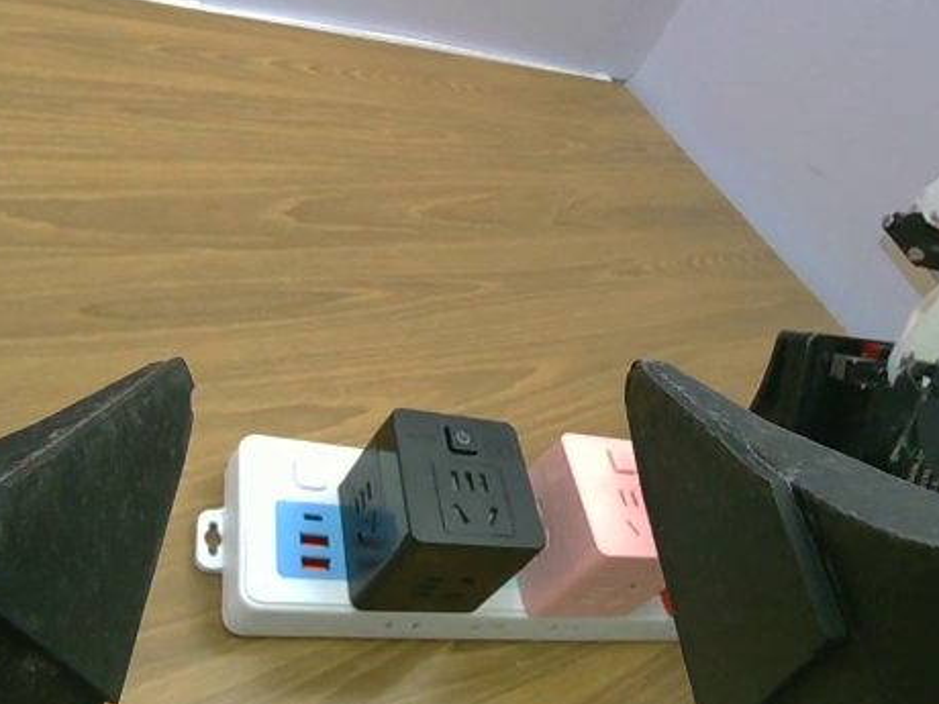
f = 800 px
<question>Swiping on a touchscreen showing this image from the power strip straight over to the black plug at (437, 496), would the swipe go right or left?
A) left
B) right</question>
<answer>B)</answer>
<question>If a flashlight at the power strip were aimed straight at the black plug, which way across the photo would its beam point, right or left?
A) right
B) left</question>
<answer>A)</answer>
